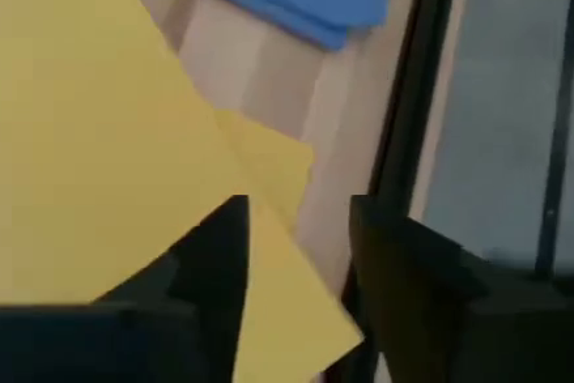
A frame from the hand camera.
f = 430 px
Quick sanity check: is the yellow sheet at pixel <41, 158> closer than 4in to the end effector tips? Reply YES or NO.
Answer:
NO
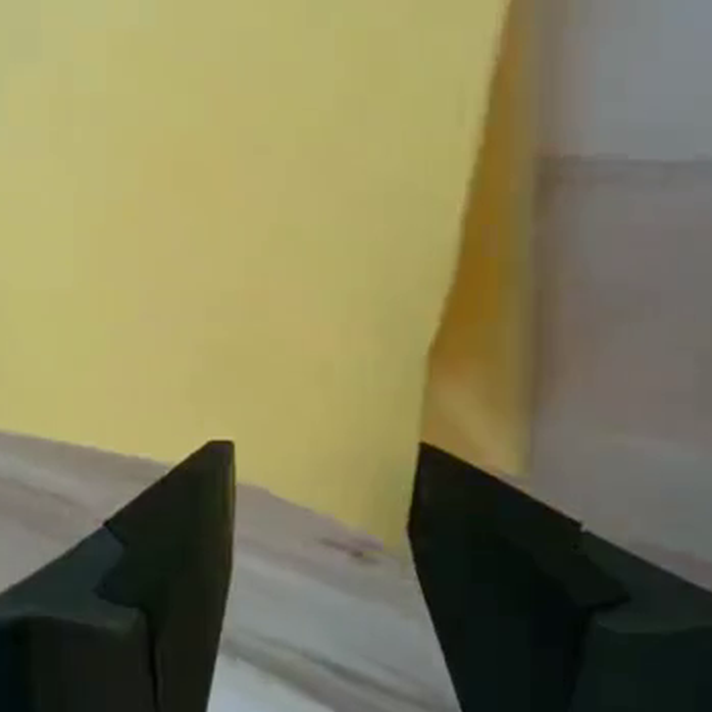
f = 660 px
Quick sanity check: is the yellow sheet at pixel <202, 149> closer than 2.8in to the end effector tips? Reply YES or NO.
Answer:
NO
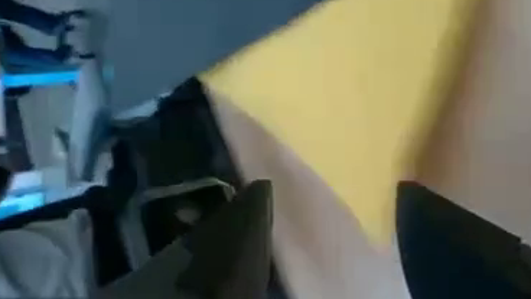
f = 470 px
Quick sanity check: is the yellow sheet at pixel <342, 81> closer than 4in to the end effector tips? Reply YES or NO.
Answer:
YES
